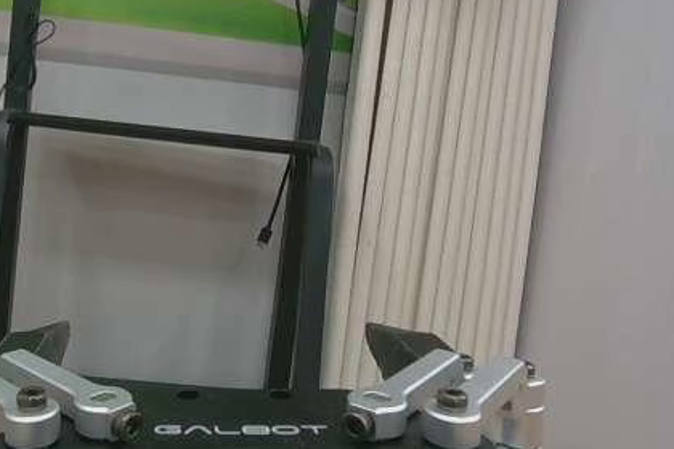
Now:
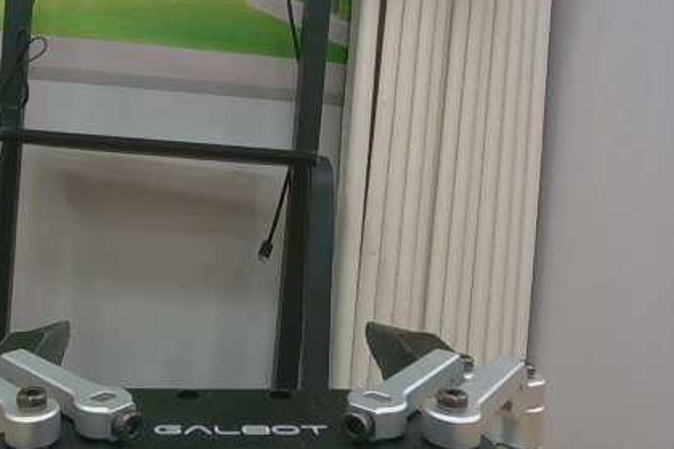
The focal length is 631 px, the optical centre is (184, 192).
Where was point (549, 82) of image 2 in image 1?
[552, 78]
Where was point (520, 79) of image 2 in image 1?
[523, 75]
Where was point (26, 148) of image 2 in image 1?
[33, 129]
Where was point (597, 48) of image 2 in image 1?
[601, 47]
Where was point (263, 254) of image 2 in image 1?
[262, 240]
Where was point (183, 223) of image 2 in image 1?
[185, 206]
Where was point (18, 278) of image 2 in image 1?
[22, 255]
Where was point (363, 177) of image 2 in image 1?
[363, 167]
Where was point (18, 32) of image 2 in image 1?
[27, 15]
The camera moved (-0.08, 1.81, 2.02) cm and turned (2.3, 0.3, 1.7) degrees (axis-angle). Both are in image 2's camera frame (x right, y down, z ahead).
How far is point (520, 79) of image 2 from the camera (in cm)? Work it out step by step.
Same point in image 1: (523, 75)
Lens distortion: small
With the camera's turn undone = (523, 75) rotated by (-2.3, -0.3, -1.7) degrees = (513, 91)
Disparity in y = 91 - 79 = 12 px
Pixels from centre = 91 - 192 = -101 px
Depth = (focal length · move down - pixels from centre · move ahead) / disparity = (631 · 1.81 - (-101) · 2.02) / 12 = (1142.11 - (-204.02)) / 12 = 1346.13 / 12 = 112.2 cm
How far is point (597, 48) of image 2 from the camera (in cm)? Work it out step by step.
Same point in image 1: (601, 47)
Lens distortion: too large to triangulate
Depth ≈ 105.6 cm
